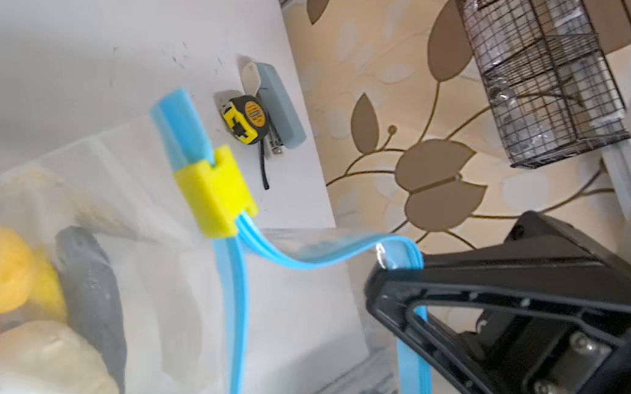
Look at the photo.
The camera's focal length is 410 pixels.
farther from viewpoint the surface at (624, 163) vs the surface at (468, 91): The surface at (468, 91)
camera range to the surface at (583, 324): 14.8 centimeters
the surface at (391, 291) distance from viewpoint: 15.3 centimeters
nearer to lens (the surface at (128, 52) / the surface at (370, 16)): The surface at (128, 52)
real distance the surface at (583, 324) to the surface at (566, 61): 57.7 centimeters
